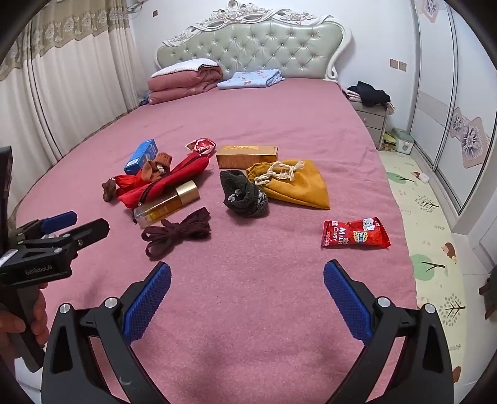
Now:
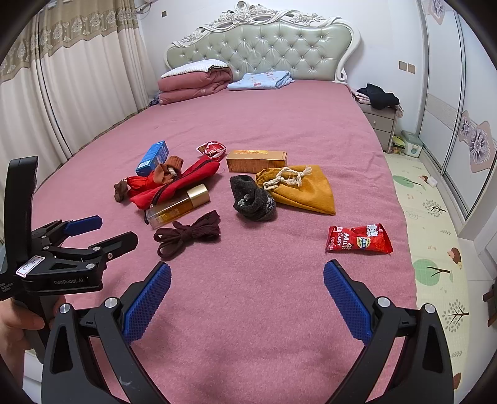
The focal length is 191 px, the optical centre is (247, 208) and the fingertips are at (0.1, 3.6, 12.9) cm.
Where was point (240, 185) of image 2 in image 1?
[230, 179]
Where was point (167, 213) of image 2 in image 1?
[155, 212]
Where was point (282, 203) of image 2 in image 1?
[274, 198]
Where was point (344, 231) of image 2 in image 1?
[340, 226]
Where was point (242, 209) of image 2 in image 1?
[233, 205]
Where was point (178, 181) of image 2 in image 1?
[166, 177]
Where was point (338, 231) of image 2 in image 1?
[333, 226]
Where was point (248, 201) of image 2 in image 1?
[239, 197]
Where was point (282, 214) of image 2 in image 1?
[275, 209]
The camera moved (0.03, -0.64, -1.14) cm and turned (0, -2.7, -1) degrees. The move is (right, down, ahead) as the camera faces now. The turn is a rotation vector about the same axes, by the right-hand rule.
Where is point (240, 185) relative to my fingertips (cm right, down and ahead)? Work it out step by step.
In image 1: (230, 179)
Lens distortion: small
Without the rotation = (230, 179) rotated by (0, 2.7, 1) degrees = (240, 179)
Parallax in y = 179 - 185 = -6 px, too small to triangulate
Depth by eye ≈ 27.0 cm
Right of the camera = (x - centre x) * depth / focal length = (240 - 247) * 27.0 / 191 = -1.0 cm
Down from the camera = (y - centre y) * depth / focal length = (185 - 208) * 27.0 / 191 = -3.3 cm
From the fingertips = (right, down, depth) - fingertips = (-1.0, -3.3, 27.0) - (0.1, 3.6, 12.9) = (-1.1, -6.9, 14.1) cm
Would the fingertips close on that exact spot? no
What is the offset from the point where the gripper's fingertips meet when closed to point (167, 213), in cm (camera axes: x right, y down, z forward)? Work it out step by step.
In image 1: (155, 212)
Lens distortion: small
Without the rotation = (155, 212) rotated by (0, 2.7, 1) degrees = (166, 210)
Parallax in y = 210 - 213 = -3 px, too small to triangulate
Depth by eye ≈ 31.3 cm
Right of the camera ≈ -14.0 cm
Down from the camera ≈ 0.9 cm
From the fingertips = (right, down, depth) - fingertips = (-14.0, 0.9, 31.3) - (0.1, 3.6, 12.9) = (-14.1, -2.7, 18.4) cm
Would the fingertips close on that exact spot? no
